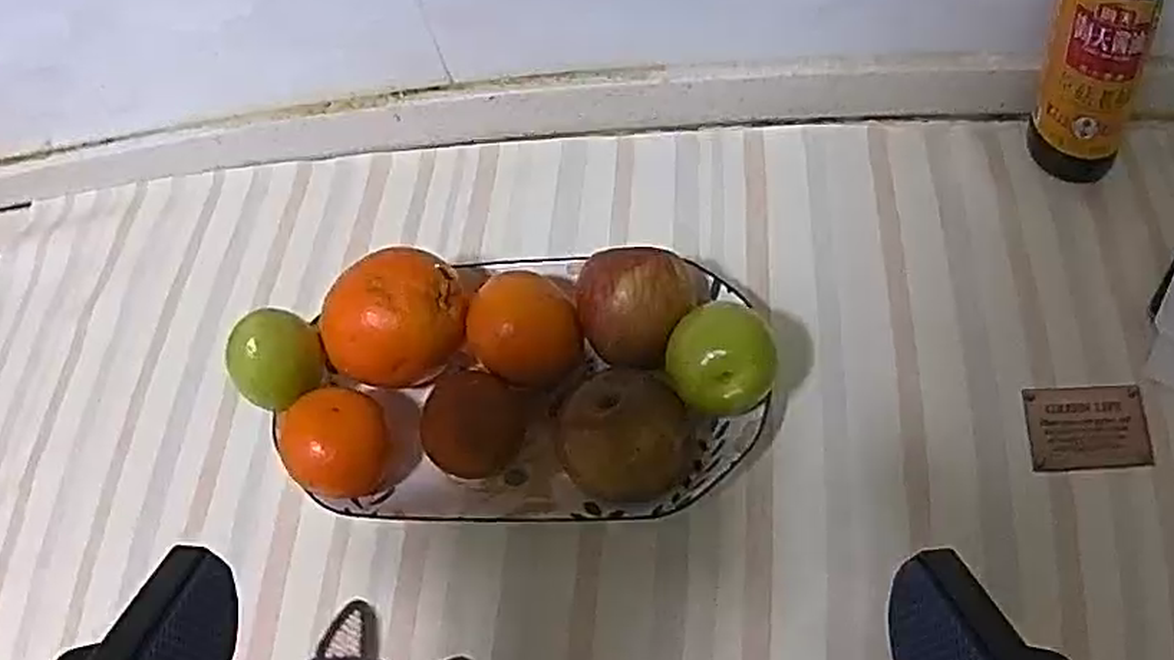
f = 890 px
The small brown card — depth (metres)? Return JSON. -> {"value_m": 0.408}
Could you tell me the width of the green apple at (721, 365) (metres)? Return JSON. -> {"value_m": 0.052}
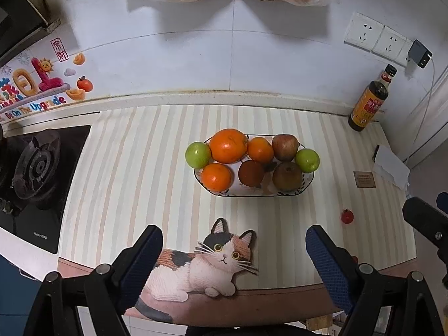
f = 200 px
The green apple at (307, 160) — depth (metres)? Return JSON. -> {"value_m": 0.409}
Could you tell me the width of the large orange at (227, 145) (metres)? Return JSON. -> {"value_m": 0.078}
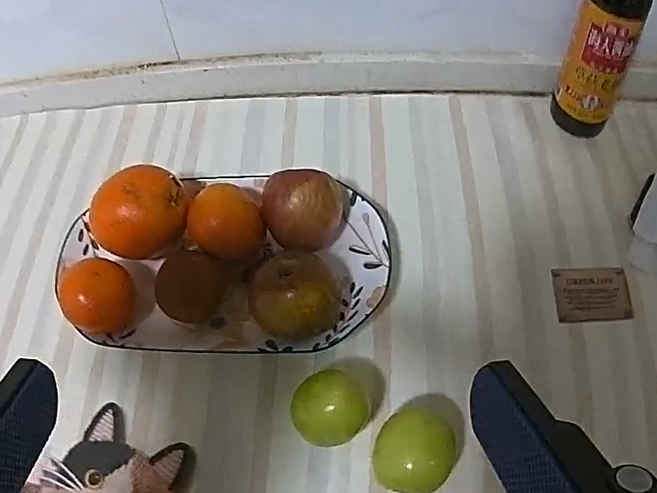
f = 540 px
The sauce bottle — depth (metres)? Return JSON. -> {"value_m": 0.342}
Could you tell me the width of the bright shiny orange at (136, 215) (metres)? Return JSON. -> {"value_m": 0.081}
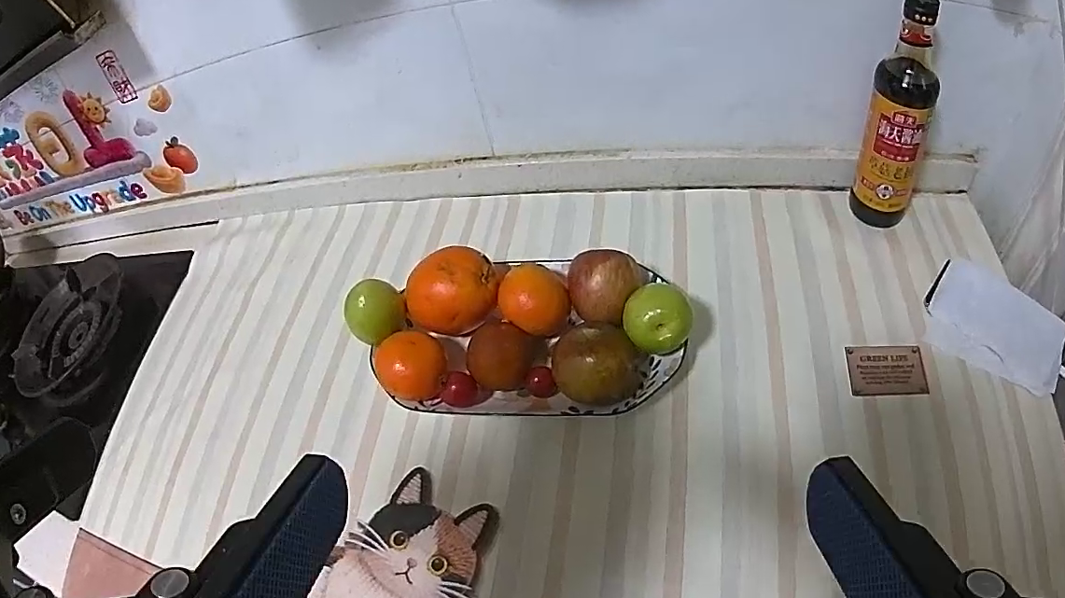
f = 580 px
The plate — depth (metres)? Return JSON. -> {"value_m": 0.451}
